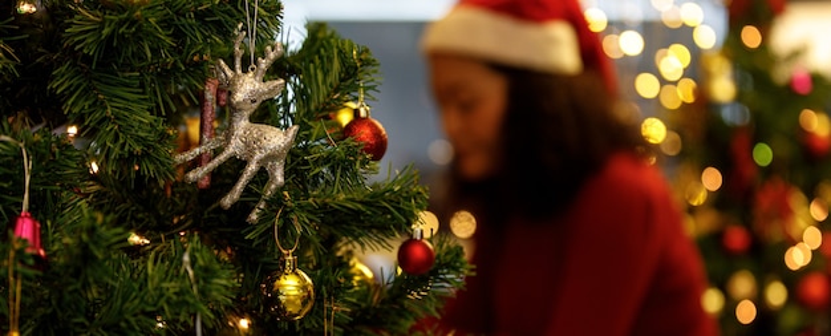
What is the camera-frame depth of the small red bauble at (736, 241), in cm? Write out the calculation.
Edges: (722, 239), (751, 239)
True span parallel to the image plane ≈ 7.2 cm
Span in pixels = 751 − 722 = 29 px
Focal length ≈ 950 px
Depth = focal length × true span / span in pixels = 950 × 7.2 / 29 = 235.9 cm
